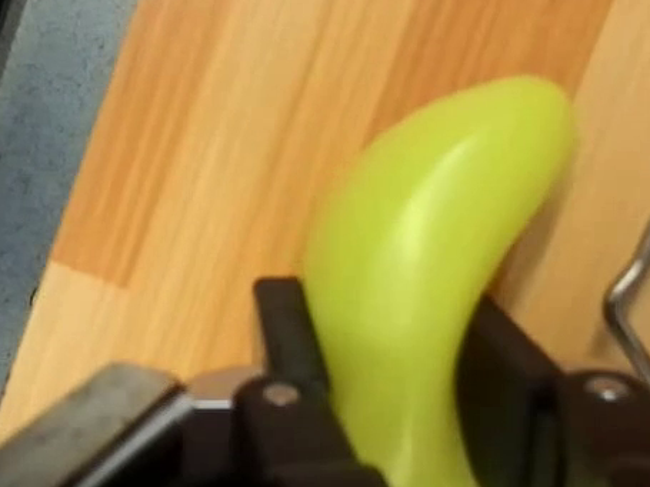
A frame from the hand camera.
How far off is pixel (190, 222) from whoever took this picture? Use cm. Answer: 18.6 centimetres
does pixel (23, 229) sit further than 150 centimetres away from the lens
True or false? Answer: False
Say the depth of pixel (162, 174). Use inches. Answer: 7.3 inches
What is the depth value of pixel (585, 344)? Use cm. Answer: 18.7 centimetres
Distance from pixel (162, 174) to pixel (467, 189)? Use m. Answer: 0.056 metres
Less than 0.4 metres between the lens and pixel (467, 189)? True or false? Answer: True
